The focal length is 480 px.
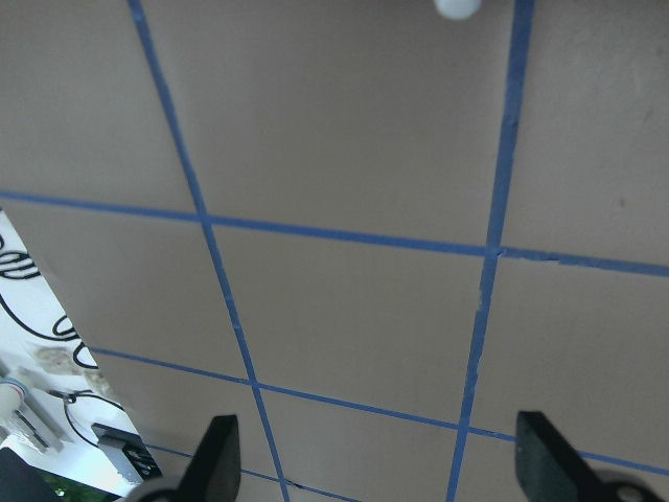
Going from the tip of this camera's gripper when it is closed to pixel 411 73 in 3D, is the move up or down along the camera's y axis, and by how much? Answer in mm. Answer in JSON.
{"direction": "up", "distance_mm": 166}

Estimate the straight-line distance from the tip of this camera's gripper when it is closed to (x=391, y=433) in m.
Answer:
0.424

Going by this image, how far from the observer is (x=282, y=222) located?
0.399 m

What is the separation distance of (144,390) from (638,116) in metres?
0.642

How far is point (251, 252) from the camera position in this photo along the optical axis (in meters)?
0.432

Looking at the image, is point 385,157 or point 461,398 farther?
point 461,398

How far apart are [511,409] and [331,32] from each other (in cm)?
37.3

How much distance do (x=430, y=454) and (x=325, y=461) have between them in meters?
0.155

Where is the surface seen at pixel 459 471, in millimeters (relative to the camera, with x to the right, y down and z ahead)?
(142, 253, 562)

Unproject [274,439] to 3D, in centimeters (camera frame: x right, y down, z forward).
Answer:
(-8.4, 24.9, 64.6)

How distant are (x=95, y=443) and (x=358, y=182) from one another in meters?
0.989

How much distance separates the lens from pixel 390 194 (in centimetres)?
35.2

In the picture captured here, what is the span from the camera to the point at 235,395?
1.976 feet

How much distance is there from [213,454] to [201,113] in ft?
0.939

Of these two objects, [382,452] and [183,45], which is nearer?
[183,45]

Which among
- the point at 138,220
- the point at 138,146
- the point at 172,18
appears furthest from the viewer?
the point at 138,220

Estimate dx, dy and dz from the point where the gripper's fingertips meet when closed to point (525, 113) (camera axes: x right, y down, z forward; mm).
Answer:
(100, -141, 129)

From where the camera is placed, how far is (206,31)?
31.4 cm

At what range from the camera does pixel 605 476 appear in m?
0.486

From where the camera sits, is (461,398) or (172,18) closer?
(172,18)

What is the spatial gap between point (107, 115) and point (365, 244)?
22.8 cm

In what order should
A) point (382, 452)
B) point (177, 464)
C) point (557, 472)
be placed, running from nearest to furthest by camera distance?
1. point (557, 472)
2. point (382, 452)
3. point (177, 464)

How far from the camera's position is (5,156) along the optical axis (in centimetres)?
44.5

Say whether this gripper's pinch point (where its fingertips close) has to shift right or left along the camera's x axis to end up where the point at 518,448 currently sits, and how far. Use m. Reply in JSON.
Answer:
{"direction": "right", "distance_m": 0.042}

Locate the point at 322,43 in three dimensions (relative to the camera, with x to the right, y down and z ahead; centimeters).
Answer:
(-0.9, -12.9, 29.7)

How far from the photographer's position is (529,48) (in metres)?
0.267

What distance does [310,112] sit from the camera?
0.329 m
